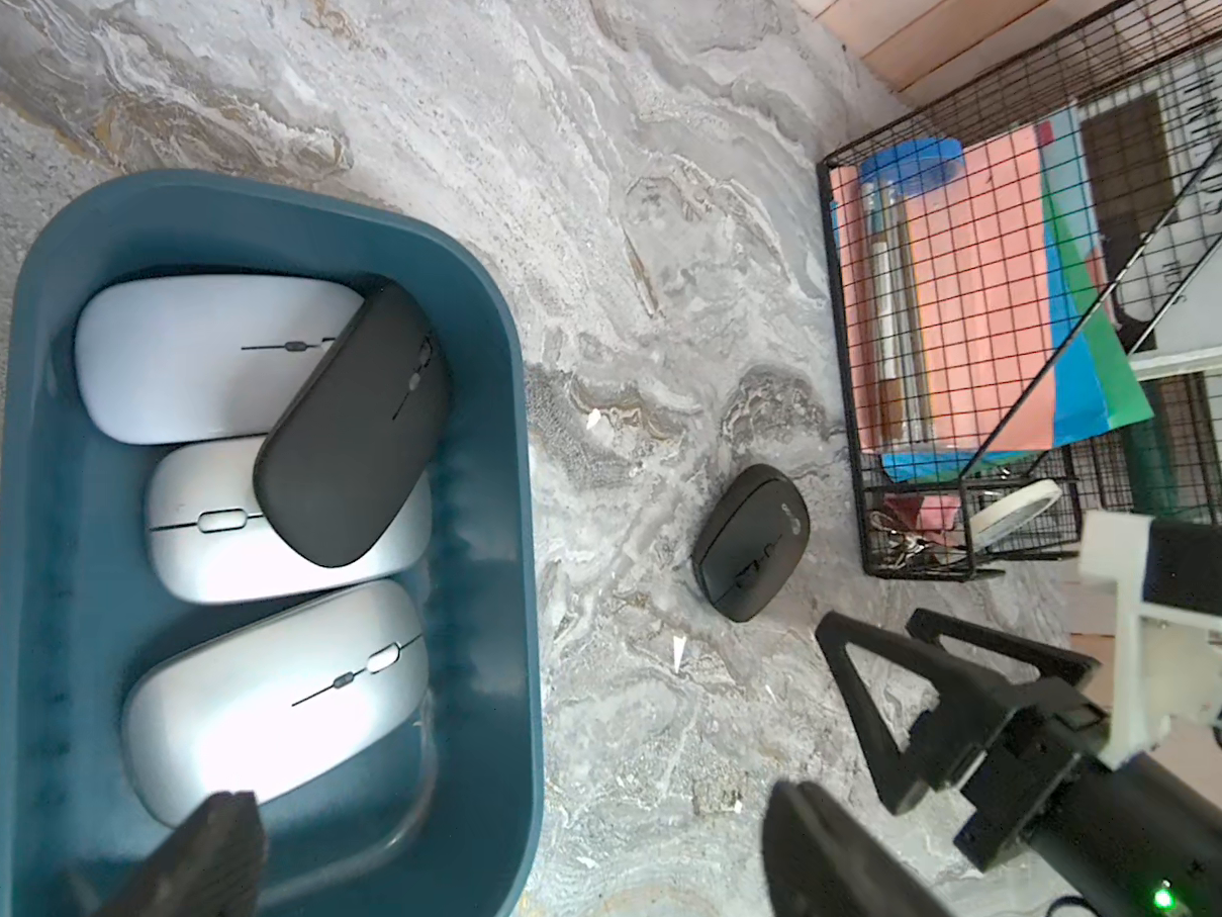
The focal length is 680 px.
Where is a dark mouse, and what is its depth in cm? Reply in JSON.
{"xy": [749, 547], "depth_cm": 38.8}
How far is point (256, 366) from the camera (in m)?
0.254
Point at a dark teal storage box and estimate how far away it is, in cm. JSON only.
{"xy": [405, 837], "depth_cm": 27.9}
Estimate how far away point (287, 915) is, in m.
0.248
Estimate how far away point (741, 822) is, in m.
0.390
